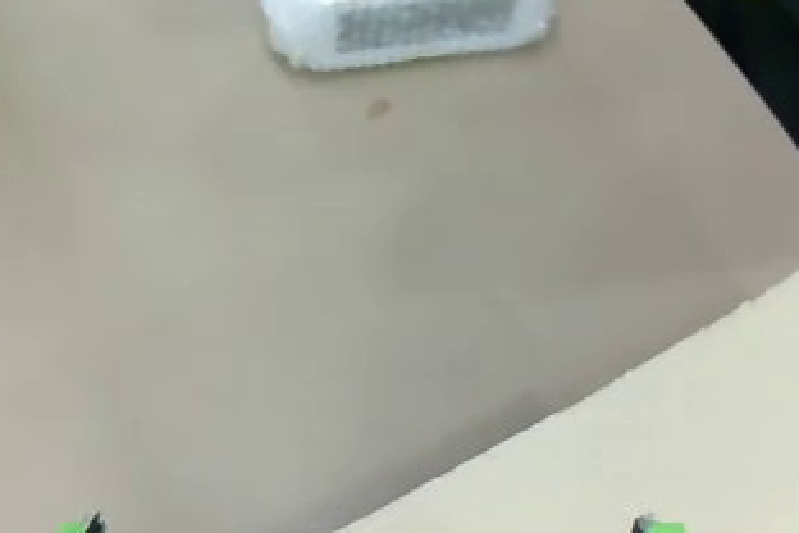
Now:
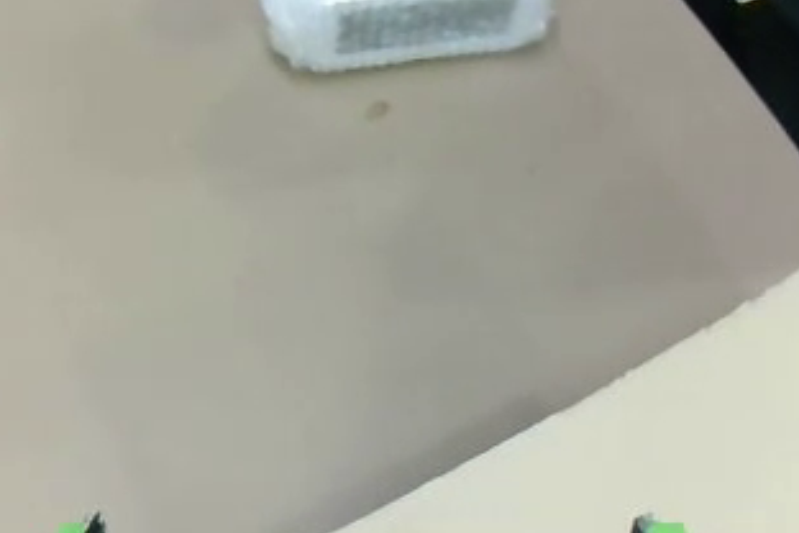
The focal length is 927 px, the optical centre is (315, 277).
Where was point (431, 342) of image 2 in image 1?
[431, 341]
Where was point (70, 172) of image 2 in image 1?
[69, 172]
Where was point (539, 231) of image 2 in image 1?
[538, 230]
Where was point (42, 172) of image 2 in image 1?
[41, 172]
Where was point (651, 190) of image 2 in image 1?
[651, 189]
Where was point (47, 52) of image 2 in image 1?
[46, 51]
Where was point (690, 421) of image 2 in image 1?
[690, 420]
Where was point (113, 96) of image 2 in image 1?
[113, 95]
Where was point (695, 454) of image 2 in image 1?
[695, 454]
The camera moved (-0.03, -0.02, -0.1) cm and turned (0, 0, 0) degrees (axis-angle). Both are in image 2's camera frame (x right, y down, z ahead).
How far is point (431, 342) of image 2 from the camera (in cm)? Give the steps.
Match in image 1: (431, 341)
Lens distortion: small
With the camera's turn undone = (431, 341) rotated by (0, 0, 0) degrees = (431, 341)
Disparity in y = 341 - 342 = -1 px, too small to triangulate
Depth ≈ 49.7 cm
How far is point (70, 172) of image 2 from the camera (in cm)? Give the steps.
Match in image 1: (69, 172)
Lens distortion: small
With the camera's turn undone = (69, 172) rotated by (0, 0, 0) degrees = (69, 172)
Disparity in x = 69 - 70 = -1 px, too small to triangulate
Depth ≈ 53.5 cm
